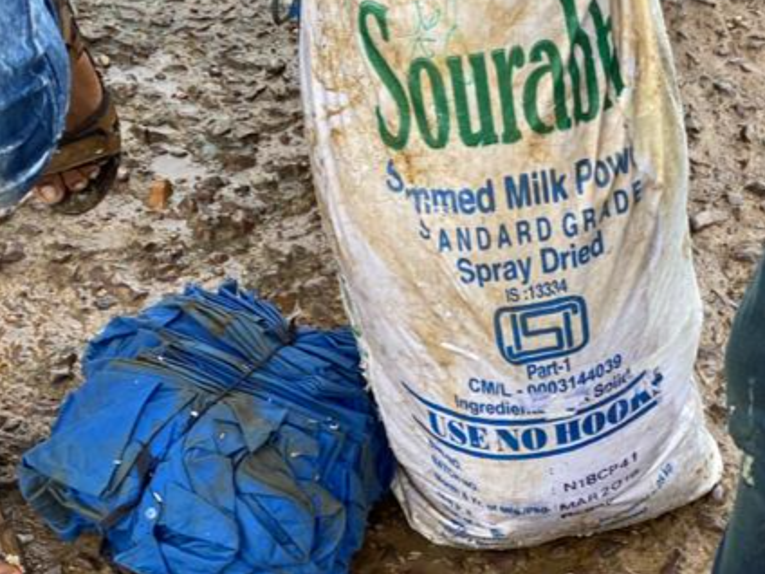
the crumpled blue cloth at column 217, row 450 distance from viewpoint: 1.67 m.
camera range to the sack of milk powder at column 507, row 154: 1.58 m.
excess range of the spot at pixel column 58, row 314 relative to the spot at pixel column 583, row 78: 0.40 m.
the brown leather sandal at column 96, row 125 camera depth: 1.89 m.
